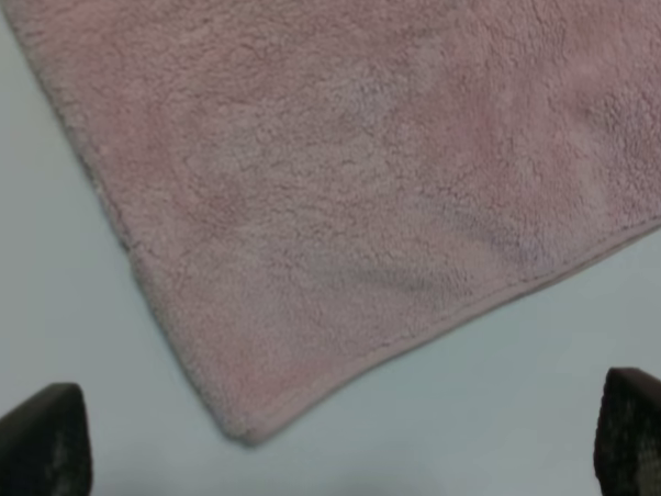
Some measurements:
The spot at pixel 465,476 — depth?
Its depth is about 28.0cm.
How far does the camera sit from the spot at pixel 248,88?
Close to 22.5cm.
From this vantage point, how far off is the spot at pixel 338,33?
It's roughly 22.9cm from the lens.
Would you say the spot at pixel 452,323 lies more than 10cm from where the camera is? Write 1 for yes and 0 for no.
1
